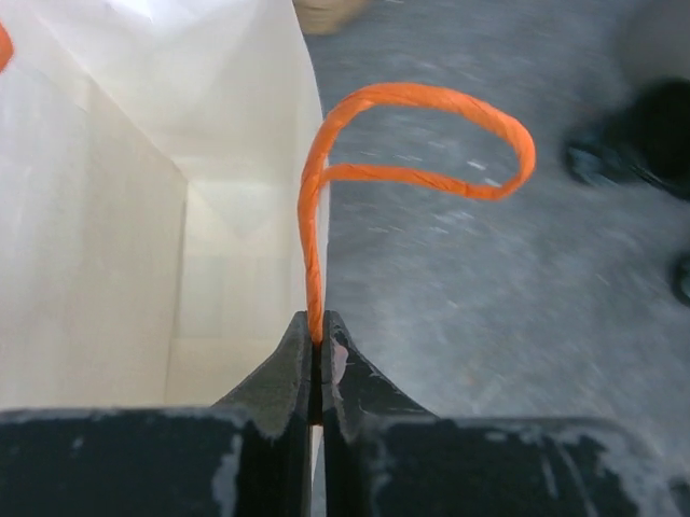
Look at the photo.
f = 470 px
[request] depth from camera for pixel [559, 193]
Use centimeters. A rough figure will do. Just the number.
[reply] 49
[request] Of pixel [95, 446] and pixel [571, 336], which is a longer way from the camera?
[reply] pixel [571, 336]
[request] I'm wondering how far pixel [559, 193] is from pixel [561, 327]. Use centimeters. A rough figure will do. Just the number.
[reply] 14
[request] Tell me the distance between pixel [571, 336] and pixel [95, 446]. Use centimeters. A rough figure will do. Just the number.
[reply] 53
